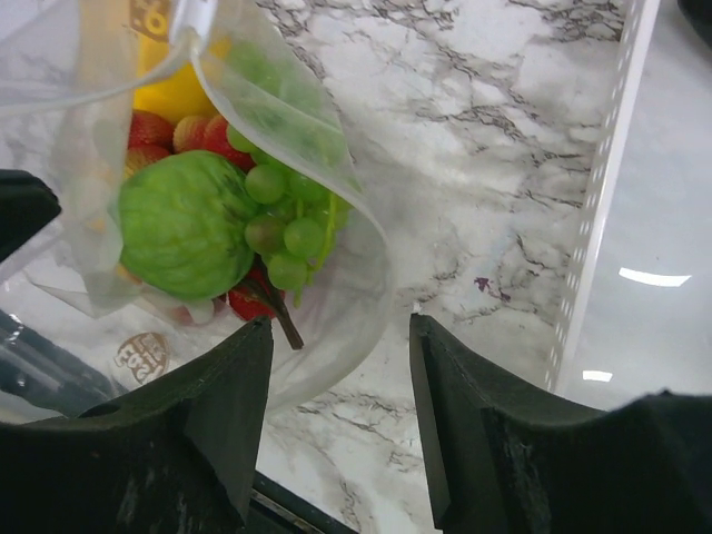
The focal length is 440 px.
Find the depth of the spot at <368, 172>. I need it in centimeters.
approx. 30 cm
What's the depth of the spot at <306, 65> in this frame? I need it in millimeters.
approx. 302 mm
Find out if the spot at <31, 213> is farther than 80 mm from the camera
yes
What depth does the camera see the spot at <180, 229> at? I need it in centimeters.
approx. 19 cm
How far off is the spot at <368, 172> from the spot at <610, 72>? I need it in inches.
approx. 6 in
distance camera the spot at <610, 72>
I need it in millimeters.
approx. 253 mm
